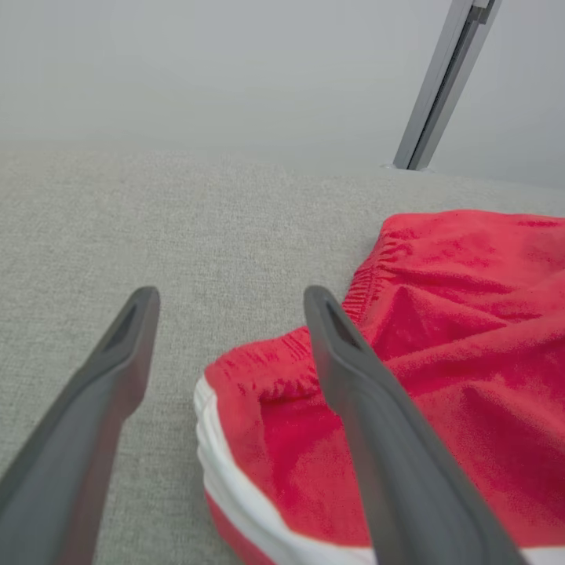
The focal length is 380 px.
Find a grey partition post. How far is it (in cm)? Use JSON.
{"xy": [473, 32], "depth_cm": 53.7}
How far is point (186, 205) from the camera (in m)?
0.288
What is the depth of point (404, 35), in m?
0.543
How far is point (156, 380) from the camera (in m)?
0.176
